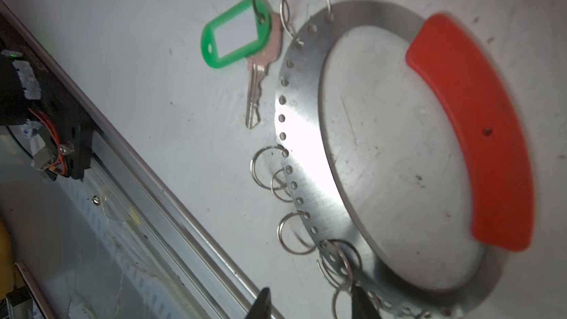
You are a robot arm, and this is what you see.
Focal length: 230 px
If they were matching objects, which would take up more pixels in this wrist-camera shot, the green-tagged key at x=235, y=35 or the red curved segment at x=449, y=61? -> the red curved segment
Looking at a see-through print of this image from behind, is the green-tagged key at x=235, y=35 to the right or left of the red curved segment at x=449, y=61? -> right
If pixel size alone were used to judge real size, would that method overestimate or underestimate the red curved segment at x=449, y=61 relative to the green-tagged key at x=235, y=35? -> overestimate
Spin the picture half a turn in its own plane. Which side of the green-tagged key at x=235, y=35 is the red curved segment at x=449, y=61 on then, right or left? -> left
